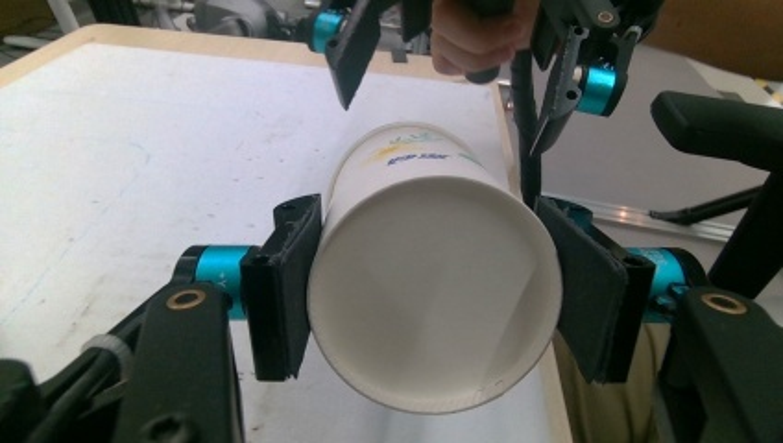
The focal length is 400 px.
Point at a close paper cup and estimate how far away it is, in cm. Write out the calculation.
Pixel: (433, 301)
Endpoints: (332, 367), (507, 192)
Size in pixels = sqrt((507 - 332)^2 + (367 - 192)^2) = 247 px
Real size ≈ 5.0 cm
Depth = focal length * real size / size in pixels = 400 * 5.0 / 247 = 8.1 cm
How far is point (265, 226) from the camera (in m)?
0.288
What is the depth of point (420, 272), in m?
0.076
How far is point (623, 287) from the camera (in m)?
0.065
